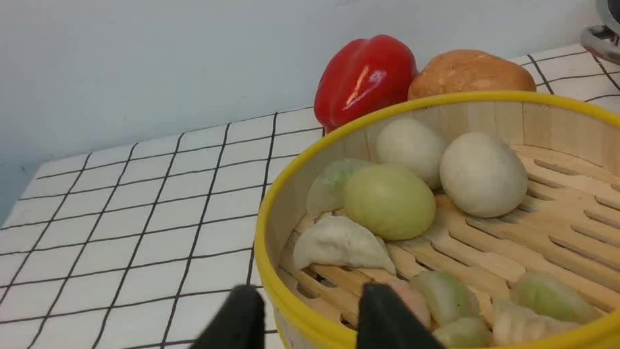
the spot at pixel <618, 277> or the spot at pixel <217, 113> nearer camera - The spot at pixel <618, 277>
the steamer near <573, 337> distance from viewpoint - 225 mm
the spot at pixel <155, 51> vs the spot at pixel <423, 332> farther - The spot at pixel <155, 51>
